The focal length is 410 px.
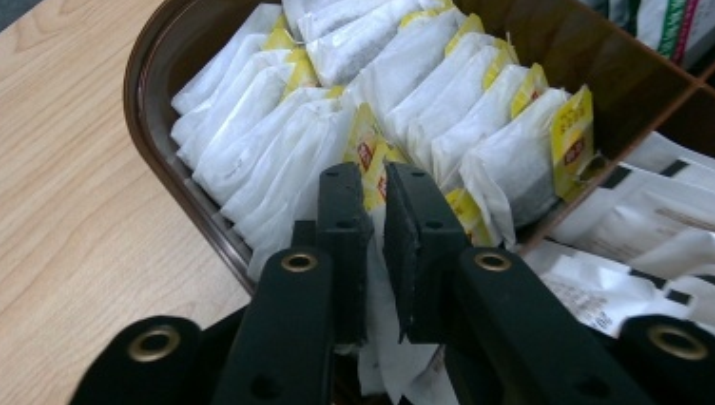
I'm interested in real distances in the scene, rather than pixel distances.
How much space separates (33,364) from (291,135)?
0.139 m

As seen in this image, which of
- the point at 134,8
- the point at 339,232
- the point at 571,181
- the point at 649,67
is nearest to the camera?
the point at 339,232

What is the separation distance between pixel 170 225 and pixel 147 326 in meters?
0.119

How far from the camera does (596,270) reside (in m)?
0.115

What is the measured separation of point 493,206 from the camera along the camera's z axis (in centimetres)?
13.0

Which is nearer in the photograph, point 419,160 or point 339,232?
point 339,232

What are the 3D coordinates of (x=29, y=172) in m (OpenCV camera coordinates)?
(-0.153, -0.014, 0.186)

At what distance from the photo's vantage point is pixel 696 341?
6.1 cm

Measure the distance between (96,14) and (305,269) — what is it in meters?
0.219

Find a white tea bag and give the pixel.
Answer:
(375, 295)

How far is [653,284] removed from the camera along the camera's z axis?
0.108 metres

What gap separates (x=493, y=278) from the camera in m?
0.072

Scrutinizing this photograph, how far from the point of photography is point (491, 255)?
0.257 ft

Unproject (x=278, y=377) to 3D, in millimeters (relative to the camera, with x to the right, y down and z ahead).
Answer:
(-10, 22, 52)

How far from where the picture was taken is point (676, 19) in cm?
12.5

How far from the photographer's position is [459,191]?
5.11 inches

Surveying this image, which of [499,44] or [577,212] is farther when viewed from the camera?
[499,44]

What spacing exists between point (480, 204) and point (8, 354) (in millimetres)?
191
